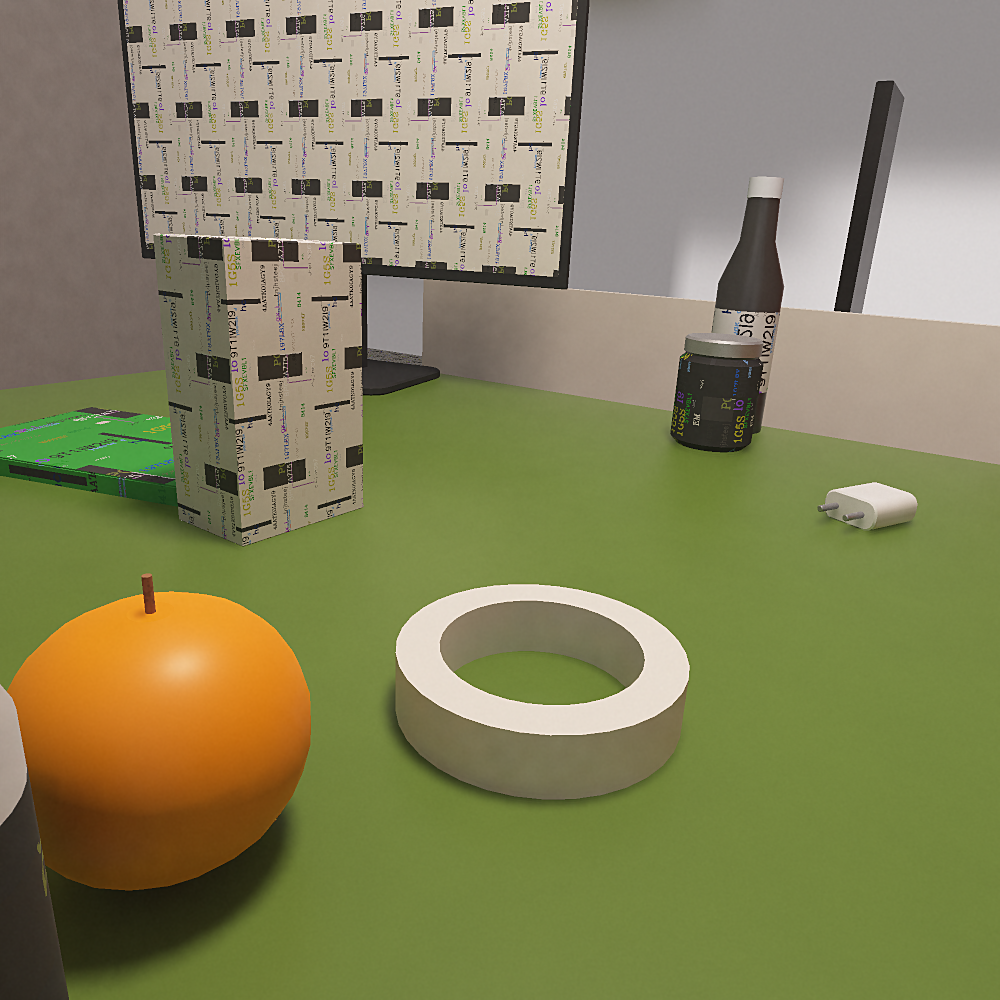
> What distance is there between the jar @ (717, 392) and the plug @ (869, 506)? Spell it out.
Nineteen centimetres
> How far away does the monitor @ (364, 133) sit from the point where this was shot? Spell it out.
Eighty-two centimetres
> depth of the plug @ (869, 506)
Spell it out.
Forty-nine centimetres
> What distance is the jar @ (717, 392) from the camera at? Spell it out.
Sixty-five centimetres
